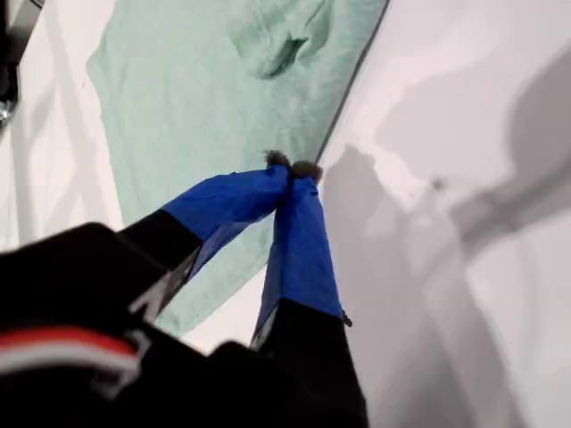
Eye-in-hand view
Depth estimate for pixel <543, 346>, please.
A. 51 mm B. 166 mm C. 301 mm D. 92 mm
B. 166 mm
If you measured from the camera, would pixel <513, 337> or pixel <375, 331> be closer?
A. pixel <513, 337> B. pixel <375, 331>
A. pixel <513, 337>
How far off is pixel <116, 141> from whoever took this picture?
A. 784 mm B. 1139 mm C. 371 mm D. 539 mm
C. 371 mm
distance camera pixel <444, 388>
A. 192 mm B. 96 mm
A. 192 mm
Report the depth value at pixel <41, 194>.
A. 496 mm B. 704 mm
A. 496 mm
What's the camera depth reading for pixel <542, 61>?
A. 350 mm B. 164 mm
B. 164 mm
